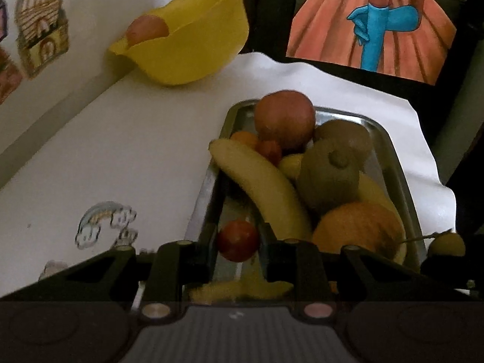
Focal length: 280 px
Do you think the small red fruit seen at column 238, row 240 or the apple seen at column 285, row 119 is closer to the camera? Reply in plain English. The small red fruit is closest.
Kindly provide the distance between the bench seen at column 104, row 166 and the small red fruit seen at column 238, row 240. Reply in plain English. It comes to 18.1 centimetres.
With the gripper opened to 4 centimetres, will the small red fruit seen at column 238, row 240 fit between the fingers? Yes
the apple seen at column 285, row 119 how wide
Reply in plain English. 6.3 centimetres, roughly.
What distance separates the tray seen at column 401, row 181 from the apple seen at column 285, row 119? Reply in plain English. Somewhere around 13.8 centimetres.
